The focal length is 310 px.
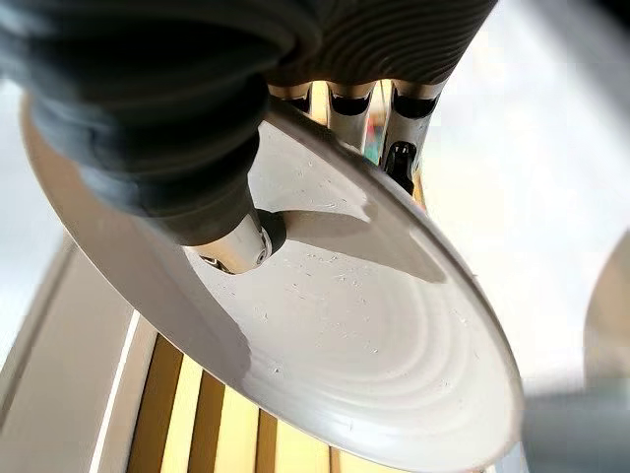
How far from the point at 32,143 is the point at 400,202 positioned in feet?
0.508

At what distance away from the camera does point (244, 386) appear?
234 millimetres

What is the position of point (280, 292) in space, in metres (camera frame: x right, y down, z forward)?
(-0.012, 0.024, 0.182)

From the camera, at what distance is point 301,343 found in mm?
205

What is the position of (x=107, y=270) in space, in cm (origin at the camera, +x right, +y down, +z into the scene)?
(-11.9, 1.2, 19.3)

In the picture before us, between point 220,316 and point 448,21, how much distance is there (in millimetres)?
200

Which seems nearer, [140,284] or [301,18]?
[301,18]

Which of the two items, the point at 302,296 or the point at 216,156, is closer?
the point at 216,156

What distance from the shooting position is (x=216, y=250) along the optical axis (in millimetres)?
99

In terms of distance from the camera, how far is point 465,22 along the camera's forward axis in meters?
0.072

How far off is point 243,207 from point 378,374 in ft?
0.464

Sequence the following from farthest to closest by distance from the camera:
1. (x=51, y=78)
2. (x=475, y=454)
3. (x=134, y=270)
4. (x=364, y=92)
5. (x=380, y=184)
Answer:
(x=134, y=270) → (x=475, y=454) → (x=364, y=92) → (x=380, y=184) → (x=51, y=78)

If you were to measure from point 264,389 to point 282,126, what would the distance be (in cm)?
20.4

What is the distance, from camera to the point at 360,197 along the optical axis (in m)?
0.088

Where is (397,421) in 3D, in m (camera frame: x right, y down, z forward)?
(0.058, 0.101, 0.186)

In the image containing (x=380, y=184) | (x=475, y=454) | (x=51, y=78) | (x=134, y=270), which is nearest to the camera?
(x=51, y=78)

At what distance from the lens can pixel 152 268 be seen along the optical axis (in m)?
0.202

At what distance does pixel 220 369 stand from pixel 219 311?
46mm

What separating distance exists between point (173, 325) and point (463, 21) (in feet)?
0.722

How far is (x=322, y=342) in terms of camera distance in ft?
0.642

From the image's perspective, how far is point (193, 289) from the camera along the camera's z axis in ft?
0.697

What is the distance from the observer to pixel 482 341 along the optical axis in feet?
0.372

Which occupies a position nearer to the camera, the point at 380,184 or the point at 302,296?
the point at 380,184
